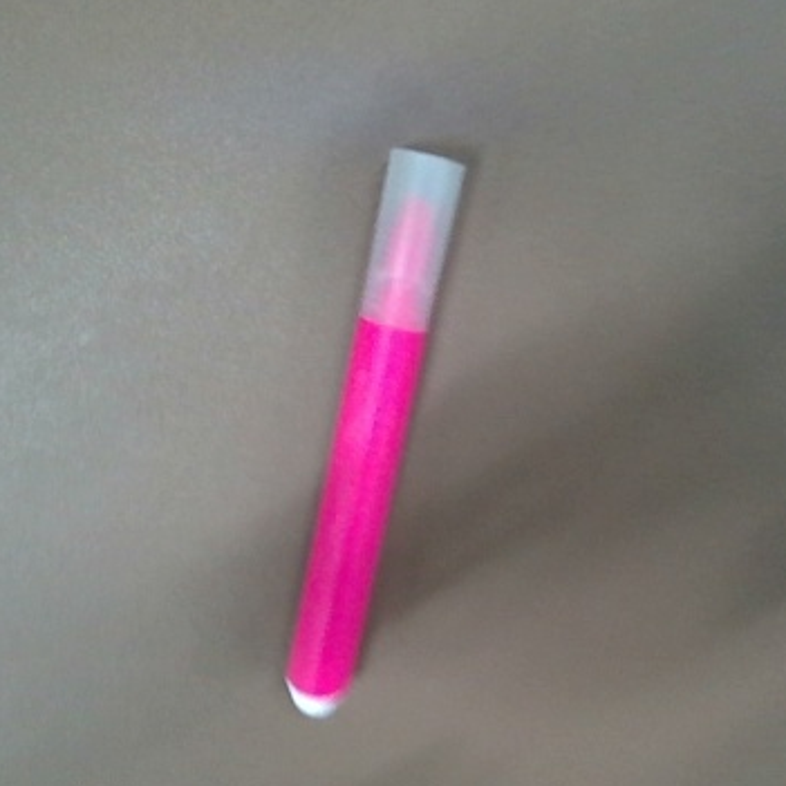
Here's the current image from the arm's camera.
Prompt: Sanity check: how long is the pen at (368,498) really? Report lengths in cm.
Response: I'd put the pen at (368,498) at 13.9 cm.

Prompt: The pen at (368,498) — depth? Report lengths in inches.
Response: It's about 8.0 in away.

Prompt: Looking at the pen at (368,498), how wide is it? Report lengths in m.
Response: About 0.016 m.

